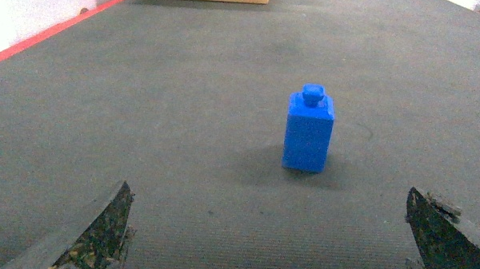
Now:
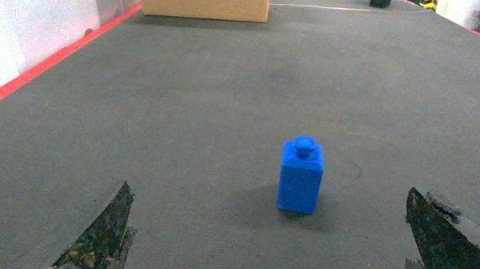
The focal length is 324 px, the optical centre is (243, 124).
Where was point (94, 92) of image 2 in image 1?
[87, 62]
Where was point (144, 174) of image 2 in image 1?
[137, 134]
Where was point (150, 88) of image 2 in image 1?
[147, 58]
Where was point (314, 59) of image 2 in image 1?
[318, 35]
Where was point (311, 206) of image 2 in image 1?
[320, 164]
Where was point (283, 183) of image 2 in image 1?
[289, 136]
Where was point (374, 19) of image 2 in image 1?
[378, 2]
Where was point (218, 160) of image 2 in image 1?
[218, 121]
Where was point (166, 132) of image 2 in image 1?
[162, 96]
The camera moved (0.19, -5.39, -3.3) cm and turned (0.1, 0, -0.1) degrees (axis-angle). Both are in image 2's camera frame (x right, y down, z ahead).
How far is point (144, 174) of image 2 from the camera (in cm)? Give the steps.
In image 1: (137, 134)
Lens distortion: small
With the camera's turn undone = (137, 134) rotated by (-0.1, 0, 0.1) degrees = (137, 134)
Parallax in y = 134 - 174 = -40 px
Pixels from centre = 134 - 124 = 10 px
Depth = (focal length * move down - pixels from centre * move ahead) / parallax = (324 * (-5.39) - 10 * (-3.3)) / (-40) = (-1746.36 - (-33)) / (-40) = -1713.36 / (-40) = 42.8 cm
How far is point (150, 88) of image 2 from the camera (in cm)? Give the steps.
In image 1: (147, 58)
Lens distortion: small
With the camera's turn undone = (147, 58) rotated by (-0.1, 0, 0.1) degrees = (147, 58)
Parallax in y = 58 - 88 = -30 px
Pixels from centre = 58 - 124 = -66 px
Depth = (focal length * move down - pixels from centre * move ahead) / parallax = (324 * (-5.39) - (-66) * (-3.3)) / (-30) = (-1746.36 - 217.8) / (-30) = -1964.16 / (-30) = 65.5 cm
